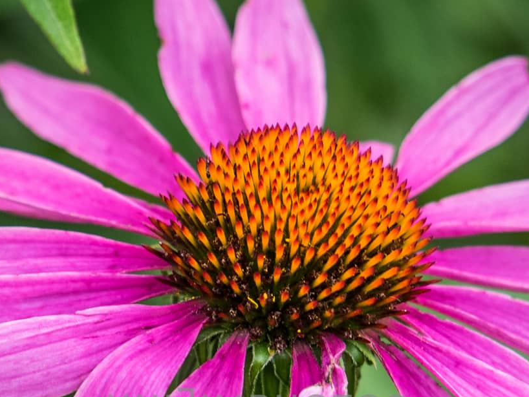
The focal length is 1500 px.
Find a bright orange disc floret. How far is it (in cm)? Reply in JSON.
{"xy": [295, 236], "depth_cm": 17.9}
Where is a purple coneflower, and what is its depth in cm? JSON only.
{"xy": [279, 295], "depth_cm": 17.4}
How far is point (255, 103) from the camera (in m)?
0.195
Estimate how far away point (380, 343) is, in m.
0.177
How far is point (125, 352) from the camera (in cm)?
16.0
